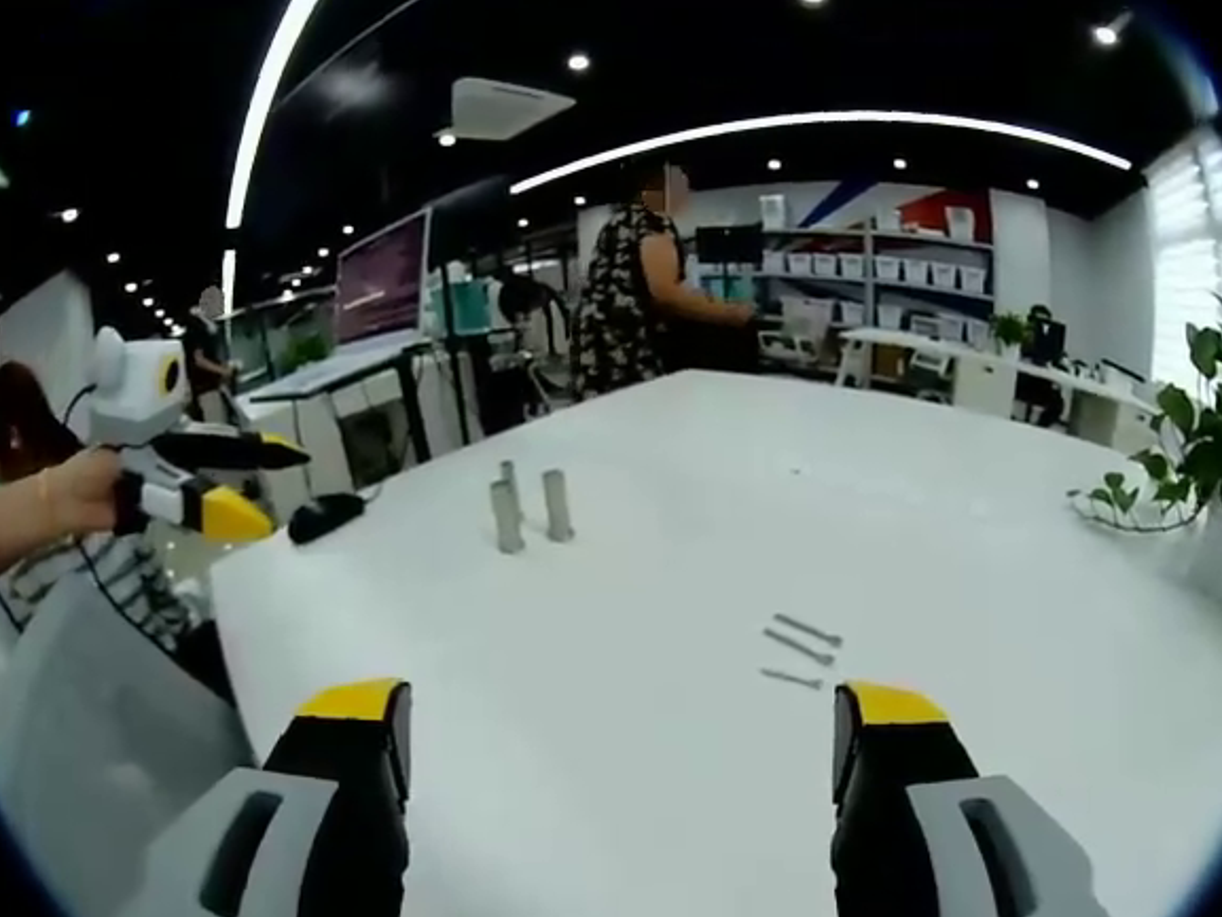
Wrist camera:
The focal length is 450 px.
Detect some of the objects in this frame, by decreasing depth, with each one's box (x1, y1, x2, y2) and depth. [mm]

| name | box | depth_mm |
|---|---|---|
| white storage bin | [877, 303, 904, 330] | 4090 |
| white storage bin | [875, 256, 902, 282] | 3895 |
| white storage bin | [902, 258, 930, 286] | 3661 |
| white storage bin | [930, 260, 957, 288] | 3434 |
| computer monitor | [335, 210, 430, 345] | 711 |
| black computer mouse | [288, 493, 366, 544] | 461 |
| gray metal cylinder | [489, 479, 525, 553] | 387 |

